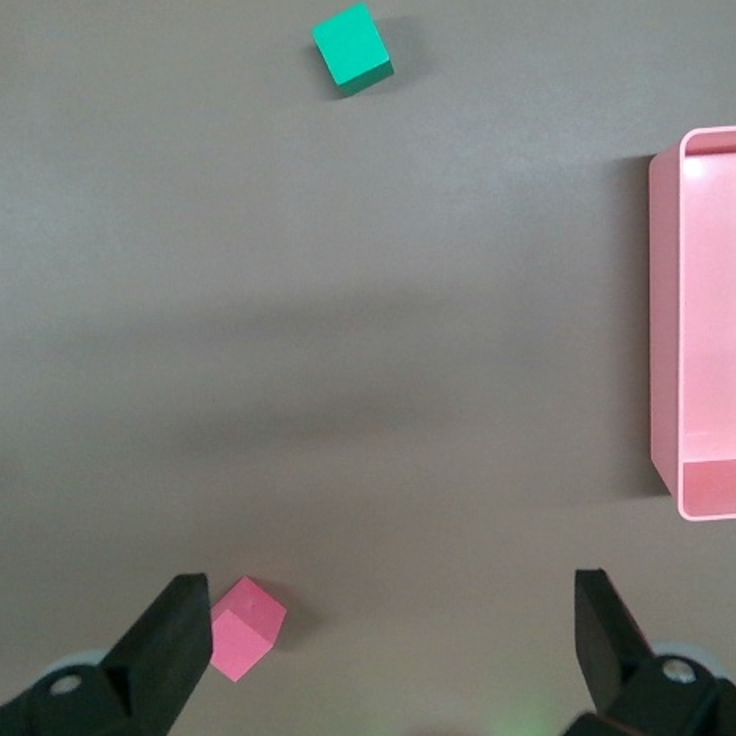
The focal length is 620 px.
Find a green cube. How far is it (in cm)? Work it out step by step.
Position in the image: (352, 47)
Opposite edges: (326, 63), (381, 35)
Size in the image = √((381 − 326)² + (63 − 35)²) = 62 px
True size ≈ 5.1 cm
Distance = focal length × true size ÷ size in the image = 620 × 5.1 ÷ 62 = 51.0 cm
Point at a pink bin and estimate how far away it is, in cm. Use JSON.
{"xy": [664, 320], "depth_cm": 54.7}
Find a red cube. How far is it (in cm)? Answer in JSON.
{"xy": [248, 626], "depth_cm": 60.1}
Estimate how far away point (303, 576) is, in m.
0.66
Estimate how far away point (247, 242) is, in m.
0.58
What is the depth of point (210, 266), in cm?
58.9
